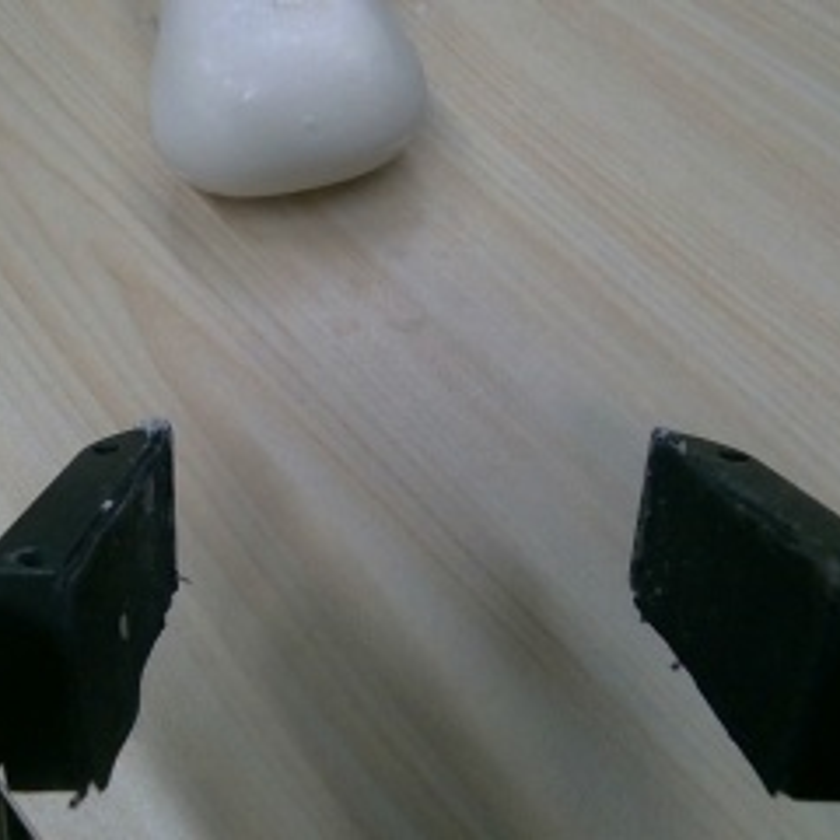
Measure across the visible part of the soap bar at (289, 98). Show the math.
True size ≈ 4.8 cm
Edges: (152, 98), (421, 98)
Apparent size = 421 − 152 = 269 px
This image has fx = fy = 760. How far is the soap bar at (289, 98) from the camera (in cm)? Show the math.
Depth = focal length × true size / apparent size = 760 × 4.8 / 269 = 13.6 cm
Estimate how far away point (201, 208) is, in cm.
15.3
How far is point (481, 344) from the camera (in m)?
0.142
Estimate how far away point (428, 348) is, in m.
0.142
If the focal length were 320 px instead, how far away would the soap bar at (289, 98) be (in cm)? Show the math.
Depth = focal length × true size / apparent size = 320 × 4.8 / 269 = 5.7 cm
